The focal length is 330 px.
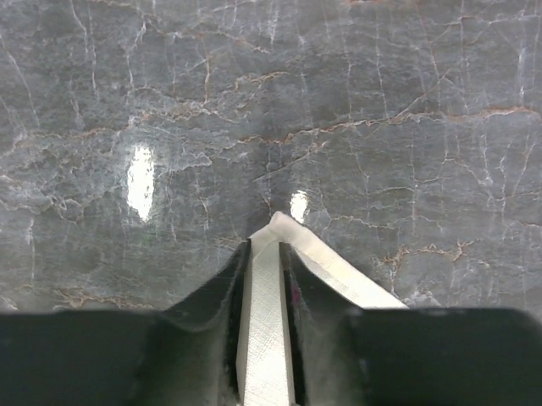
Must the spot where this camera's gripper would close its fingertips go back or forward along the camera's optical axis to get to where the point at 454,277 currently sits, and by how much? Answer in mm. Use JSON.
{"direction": "forward", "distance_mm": 18}

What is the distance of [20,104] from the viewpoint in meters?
0.132

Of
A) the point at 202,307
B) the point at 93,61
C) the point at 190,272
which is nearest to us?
the point at 202,307

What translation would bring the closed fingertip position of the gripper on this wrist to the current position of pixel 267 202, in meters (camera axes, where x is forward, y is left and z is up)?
(0.001, -0.001, 0.021)

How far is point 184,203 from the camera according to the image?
0.147 meters

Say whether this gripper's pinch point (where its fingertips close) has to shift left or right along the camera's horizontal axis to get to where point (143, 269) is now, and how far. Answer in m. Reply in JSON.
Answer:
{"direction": "left", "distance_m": 0.057}

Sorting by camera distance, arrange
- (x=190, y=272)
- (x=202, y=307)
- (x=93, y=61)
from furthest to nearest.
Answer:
(x=190, y=272) > (x=93, y=61) > (x=202, y=307)

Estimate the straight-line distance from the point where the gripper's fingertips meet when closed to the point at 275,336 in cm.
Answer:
4.9

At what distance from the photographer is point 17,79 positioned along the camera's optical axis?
0.426 ft

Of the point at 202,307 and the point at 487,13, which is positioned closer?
the point at 202,307

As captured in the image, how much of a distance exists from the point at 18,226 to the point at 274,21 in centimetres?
14.1

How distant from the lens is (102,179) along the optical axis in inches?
5.59

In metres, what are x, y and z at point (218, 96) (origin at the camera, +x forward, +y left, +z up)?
(0.138, 0.021, 0.045)

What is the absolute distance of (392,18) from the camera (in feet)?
0.444

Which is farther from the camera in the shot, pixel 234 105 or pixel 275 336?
pixel 275 336

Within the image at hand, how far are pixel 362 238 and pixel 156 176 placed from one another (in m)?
0.099

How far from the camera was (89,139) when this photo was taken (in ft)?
0.452

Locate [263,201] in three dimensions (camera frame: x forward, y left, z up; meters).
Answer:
(0.150, 0.003, 0.001)

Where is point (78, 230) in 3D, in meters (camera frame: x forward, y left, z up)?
(0.147, 0.085, -0.012)

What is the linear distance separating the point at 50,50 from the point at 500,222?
214mm

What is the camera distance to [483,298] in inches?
6.76

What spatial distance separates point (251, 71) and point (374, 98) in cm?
5.4

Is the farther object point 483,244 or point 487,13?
point 483,244

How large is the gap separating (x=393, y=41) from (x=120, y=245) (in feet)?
0.487

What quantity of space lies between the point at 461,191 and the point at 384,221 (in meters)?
0.039

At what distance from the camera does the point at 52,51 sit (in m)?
0.129

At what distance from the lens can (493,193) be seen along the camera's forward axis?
15.8 cm
